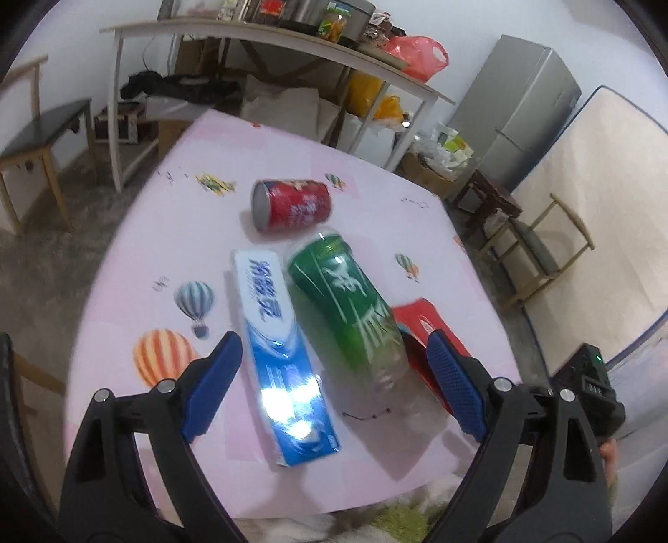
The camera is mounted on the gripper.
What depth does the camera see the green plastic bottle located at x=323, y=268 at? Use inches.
approximately 9.3 inches

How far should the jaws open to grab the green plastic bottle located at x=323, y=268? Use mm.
approximately 53 millimetres

